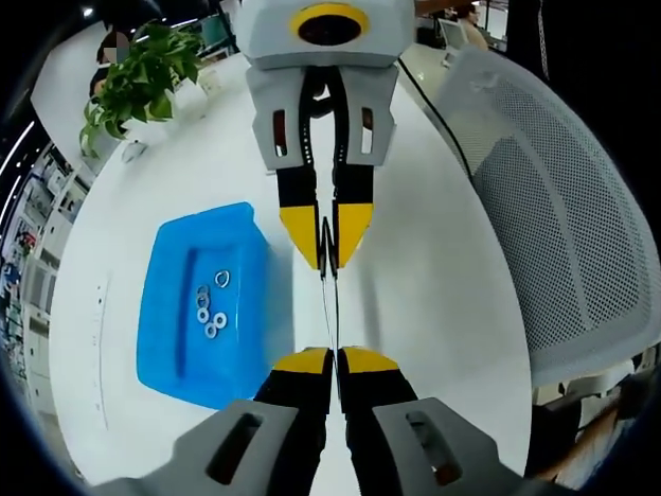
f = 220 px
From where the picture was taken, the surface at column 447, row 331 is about 0.161m away.
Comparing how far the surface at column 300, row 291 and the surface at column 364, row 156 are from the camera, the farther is the surface at column 300, row 291.
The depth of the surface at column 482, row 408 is 0.121m.
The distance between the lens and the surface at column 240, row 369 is 0.124m.
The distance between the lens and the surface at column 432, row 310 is 0.172m.
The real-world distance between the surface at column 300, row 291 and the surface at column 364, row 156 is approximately 0.128m.
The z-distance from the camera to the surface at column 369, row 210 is 0.130m.
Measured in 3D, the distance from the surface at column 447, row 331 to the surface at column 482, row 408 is 0.085m.
